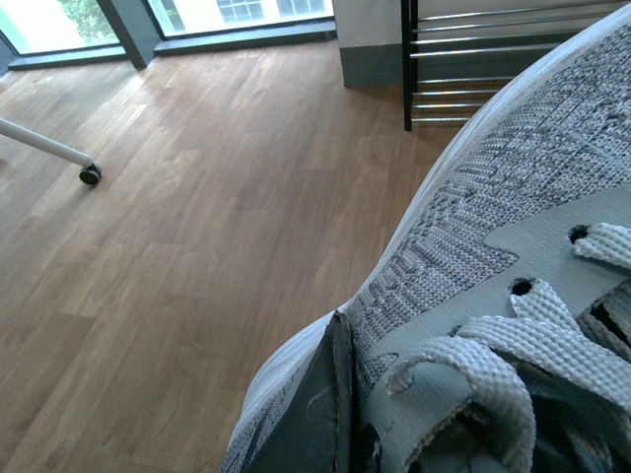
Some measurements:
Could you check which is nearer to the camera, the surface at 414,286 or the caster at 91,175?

surface at 414,286

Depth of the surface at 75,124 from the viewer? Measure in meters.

1.336

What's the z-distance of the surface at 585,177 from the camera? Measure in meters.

0.075

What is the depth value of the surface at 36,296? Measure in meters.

0.828

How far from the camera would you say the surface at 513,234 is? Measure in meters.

0.077

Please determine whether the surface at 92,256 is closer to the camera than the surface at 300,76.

Yes

